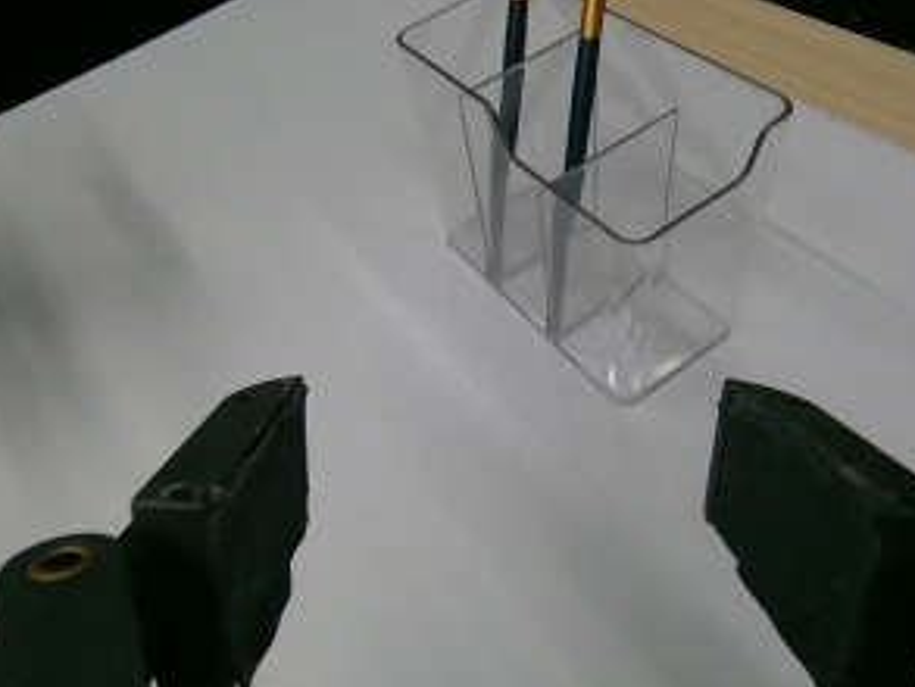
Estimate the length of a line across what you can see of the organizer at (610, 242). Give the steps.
Physical size ≈ 13.7 cm
Opposite edges: (415, 110), (744, 270)
Size in the image = sqrt((744 - 415)^2 + (270 - 110)^2) = 366 px
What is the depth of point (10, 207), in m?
0.41
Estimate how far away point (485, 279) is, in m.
0.31
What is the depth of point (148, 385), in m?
0.31
